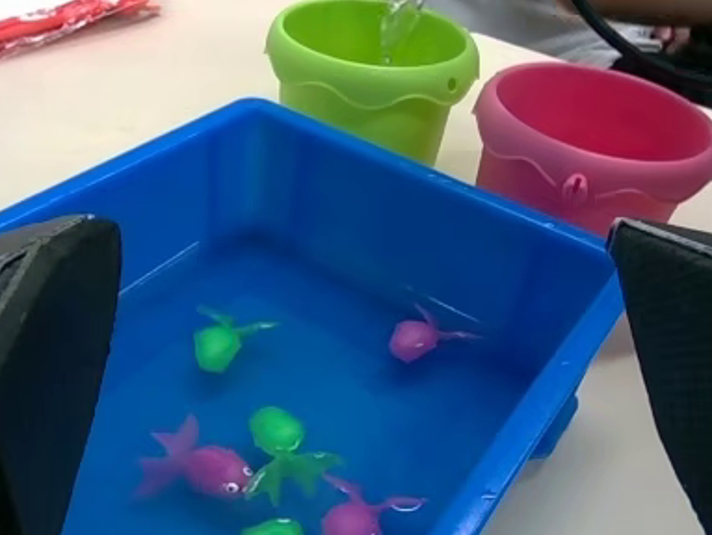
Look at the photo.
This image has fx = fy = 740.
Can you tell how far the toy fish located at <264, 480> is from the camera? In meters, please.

Approximately 0.249 meters.

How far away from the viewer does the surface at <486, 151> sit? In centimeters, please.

It's 34.9 centimeters away.

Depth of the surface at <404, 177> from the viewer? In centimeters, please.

I'd estimate 31.5 centimeters.

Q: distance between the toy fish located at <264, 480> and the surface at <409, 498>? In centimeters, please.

~5.1 centimeters

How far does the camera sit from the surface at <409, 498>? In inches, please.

Estimated at 9.9 inches.

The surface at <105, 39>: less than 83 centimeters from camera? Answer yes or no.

yes

